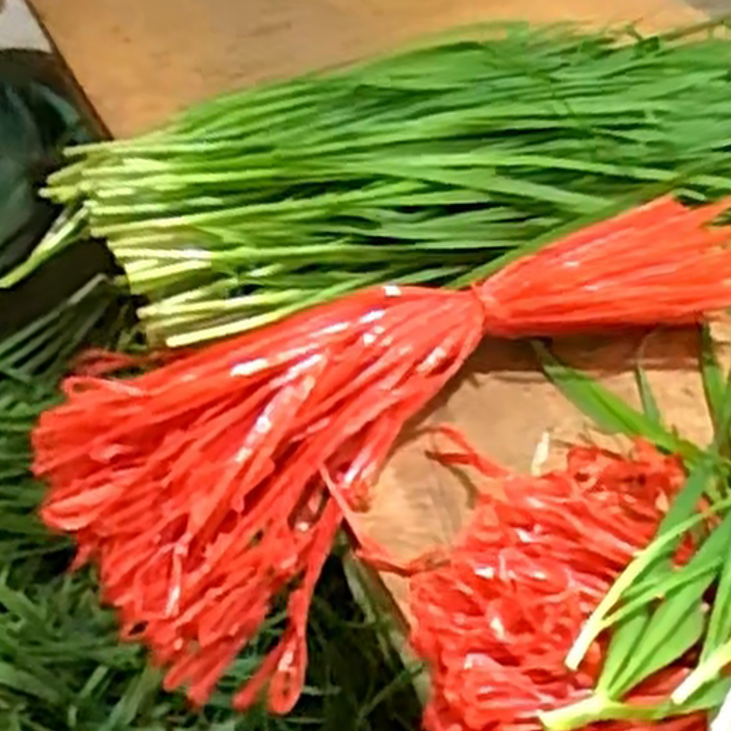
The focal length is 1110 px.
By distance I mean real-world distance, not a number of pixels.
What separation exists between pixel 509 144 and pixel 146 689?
0.43m

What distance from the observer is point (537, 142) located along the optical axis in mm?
631

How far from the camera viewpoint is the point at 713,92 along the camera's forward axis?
2.325 feet

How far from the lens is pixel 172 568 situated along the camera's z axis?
1.502ft

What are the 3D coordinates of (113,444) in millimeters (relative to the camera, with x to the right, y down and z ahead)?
(-106, 33, 476)

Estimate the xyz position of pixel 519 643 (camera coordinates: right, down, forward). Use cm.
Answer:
(5.5, 9.9, 39.5)

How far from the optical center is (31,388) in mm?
953

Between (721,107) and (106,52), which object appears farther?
(106,52)

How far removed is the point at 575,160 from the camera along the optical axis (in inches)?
24.41

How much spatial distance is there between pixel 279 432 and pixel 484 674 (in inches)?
5.99

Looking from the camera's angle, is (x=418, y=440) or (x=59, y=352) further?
(x=59, y=352)

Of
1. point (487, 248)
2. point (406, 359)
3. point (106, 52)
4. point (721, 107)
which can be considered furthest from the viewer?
point (106, 52)

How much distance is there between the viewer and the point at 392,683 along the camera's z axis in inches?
35.04

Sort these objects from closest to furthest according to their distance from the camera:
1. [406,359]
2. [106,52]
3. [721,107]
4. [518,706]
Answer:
[518,706] < [406,359] < [721,107] < [106,52]

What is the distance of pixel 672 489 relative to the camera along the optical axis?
0.47m

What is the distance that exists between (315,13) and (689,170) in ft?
1.19

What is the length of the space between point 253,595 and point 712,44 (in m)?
0.55

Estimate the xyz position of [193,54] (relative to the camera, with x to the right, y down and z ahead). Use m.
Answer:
(-0.124, -0.225, 0.803)

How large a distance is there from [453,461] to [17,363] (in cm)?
53.8

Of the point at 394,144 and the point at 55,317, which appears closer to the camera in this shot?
the point at 394,144

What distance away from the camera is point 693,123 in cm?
67.6

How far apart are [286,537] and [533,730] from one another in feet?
0.49

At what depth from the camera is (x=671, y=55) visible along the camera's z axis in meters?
0.76
